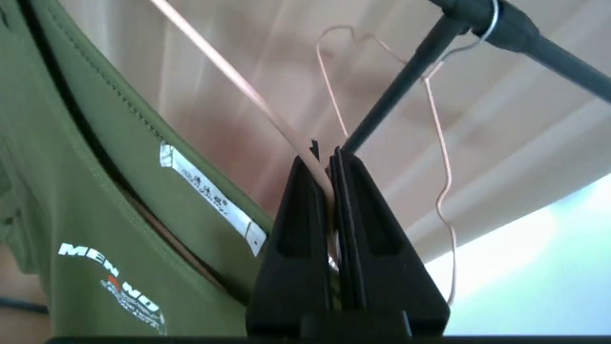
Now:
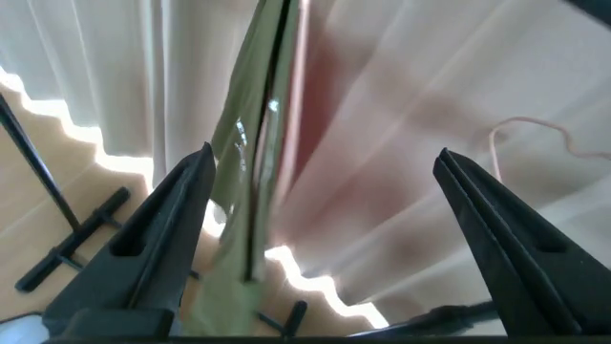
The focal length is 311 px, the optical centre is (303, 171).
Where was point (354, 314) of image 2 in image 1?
hidden
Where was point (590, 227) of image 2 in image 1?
[412, 116]
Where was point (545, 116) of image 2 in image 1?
[350, 25]
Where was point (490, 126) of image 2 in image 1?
[315, 42]
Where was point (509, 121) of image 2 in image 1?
[328, 35]
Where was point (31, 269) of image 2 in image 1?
out of view
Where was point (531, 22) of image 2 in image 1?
out of view
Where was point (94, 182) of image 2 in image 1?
out of view
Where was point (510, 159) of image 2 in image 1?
[340, 68]
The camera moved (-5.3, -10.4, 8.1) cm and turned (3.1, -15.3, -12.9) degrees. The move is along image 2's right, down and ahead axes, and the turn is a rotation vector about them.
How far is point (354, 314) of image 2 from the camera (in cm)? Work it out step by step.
In image 1: hidden, so can't triangulate
Depth by eye: about 107.6 cm
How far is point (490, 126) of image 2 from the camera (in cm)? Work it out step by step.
In image 1: (315, 42)
Lens distortion: small
Without the rotation = (315, 42) rotated by (-3.1, 15.3, 12.9) degrees = (428, 70)
Disparity in x = 428 - 490 = -62 px
Pixels from centre = 428 - 303 = 125 px
Depth = (focal length * move right - pixels from centre * move ahead) / disparity = (311 * (-5.3) - 125 * 8.1) / (-62) = (-1648.3 - 1012.5) / (-62) = -2660.8 / (-62) = 42.9 cm
